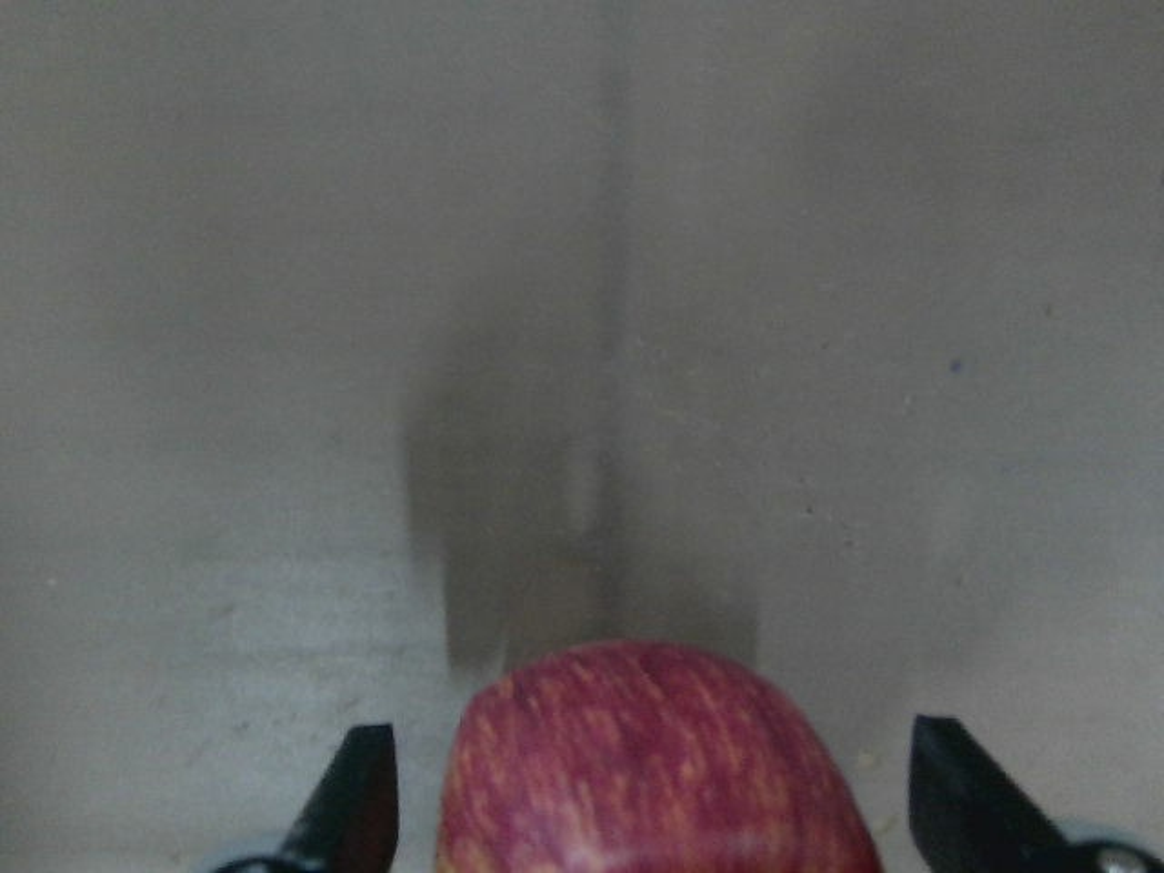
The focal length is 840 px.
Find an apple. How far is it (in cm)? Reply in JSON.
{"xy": [624, 755], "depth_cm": 11.0}
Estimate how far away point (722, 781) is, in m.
0.11
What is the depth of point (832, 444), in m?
0.15
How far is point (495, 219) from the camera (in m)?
0.15
